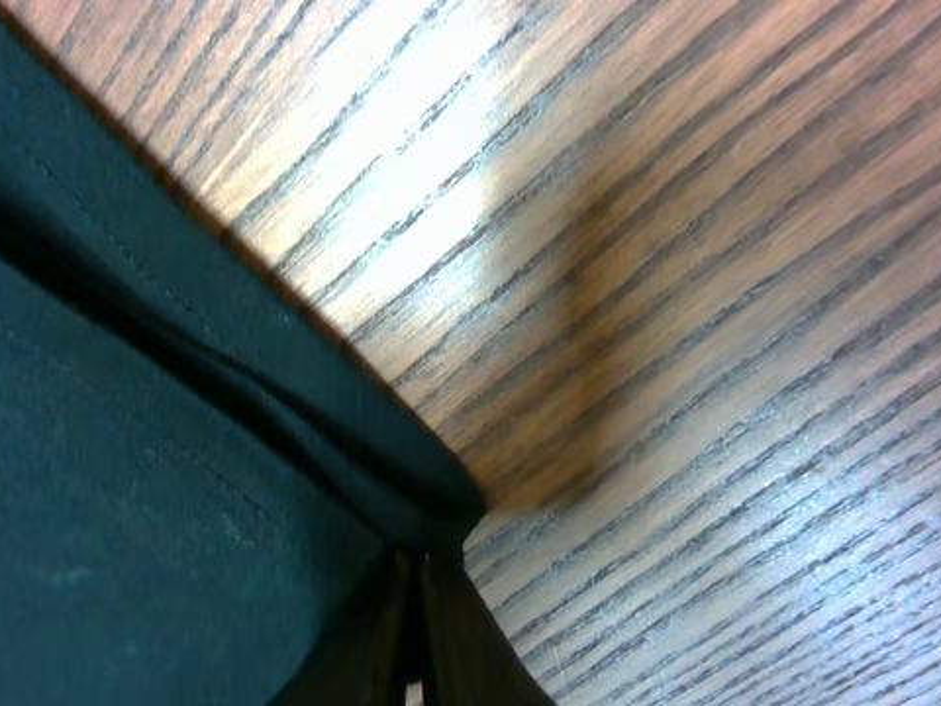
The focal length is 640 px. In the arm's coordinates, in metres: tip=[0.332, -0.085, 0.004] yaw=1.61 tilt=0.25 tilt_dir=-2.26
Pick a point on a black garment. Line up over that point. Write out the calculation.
Black garment: pixel (114, 481)
Spot straight below the gripper: (425, 539)
Offset right in the picture ≈ -0.058 m
Offset up in the picture ≈ 0.005 m
Picture right, in the arm's axes = (cos(yaw), sin(yaw)) = (cos(1.61), sin(1.61)) = (-0.039, 0.999)
Picture up, in the arm's axes = (-sin(yaw), cos(yaw)) = (-0.999, -0.039)
Move = offset right × picture right + offset up × picture up = -0.058 × (-0.039, 0.999) + 0.005 × (-0.999, -0.039) = (-0.003, -0.058) m
Goal = tip + move = (0.332, -0.085) + (-0.003, -0.058) = (0.329, -0.143) m
Distance to move = √((-0.003)² + (-0.058)²) = 0.058 m
Lined up before the move (within 0.02 m)? 0.058 ≥ 0.02, so no
